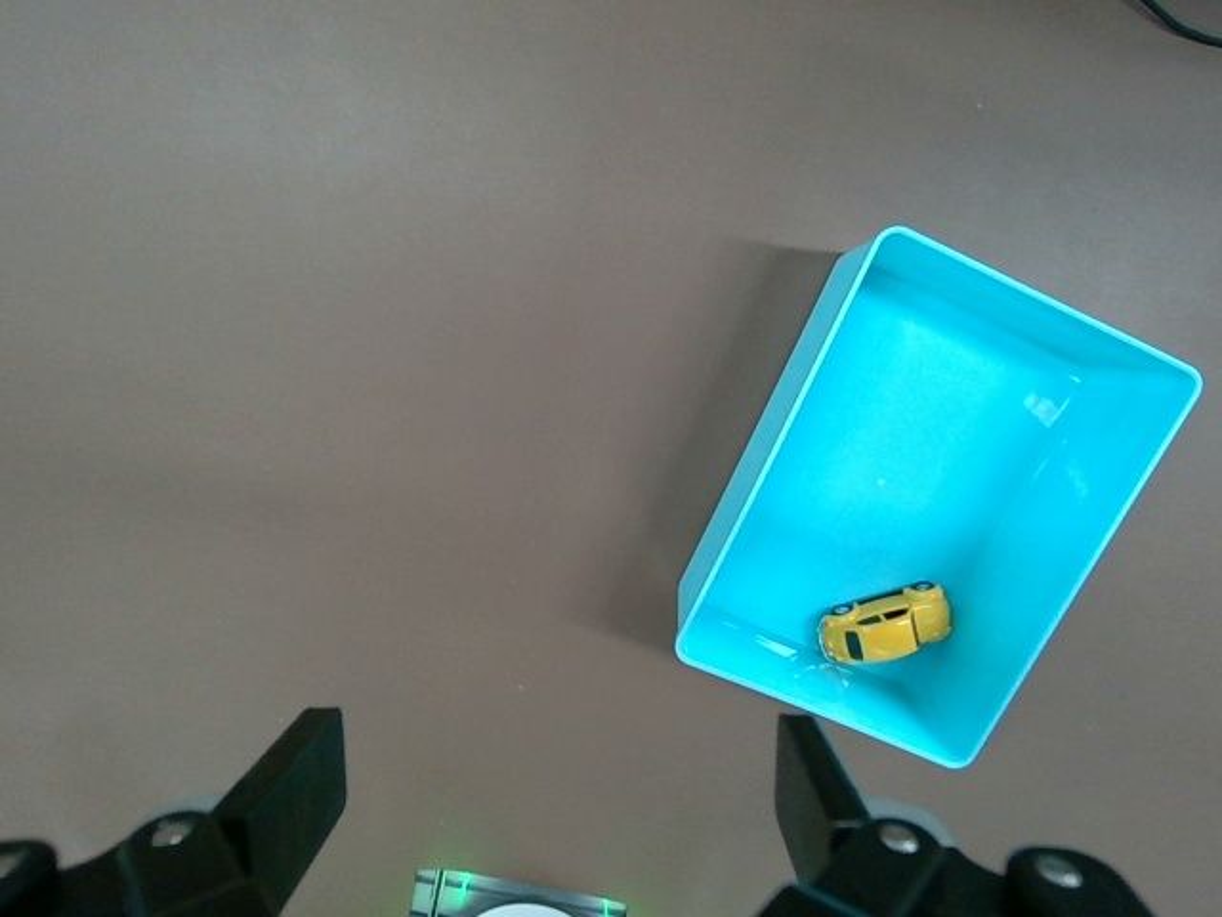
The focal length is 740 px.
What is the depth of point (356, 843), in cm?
66.0
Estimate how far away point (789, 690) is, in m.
0.525
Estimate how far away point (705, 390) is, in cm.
57.7
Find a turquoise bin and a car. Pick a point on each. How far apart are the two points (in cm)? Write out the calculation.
Turquoise bin: pixel (961, 434), depth: about 58.7 cm
Car: pixel (881, 629), depth: about 59.1 cm
Difference across the image: about 16.8 cm
Depth difference = 59.1 - 58.7 = 0.4 cm
Distance = sqrt(difference across the image^2 + depth difference^2) = sqrt(16.8^2 + 0.4^2) = 16.8 cm
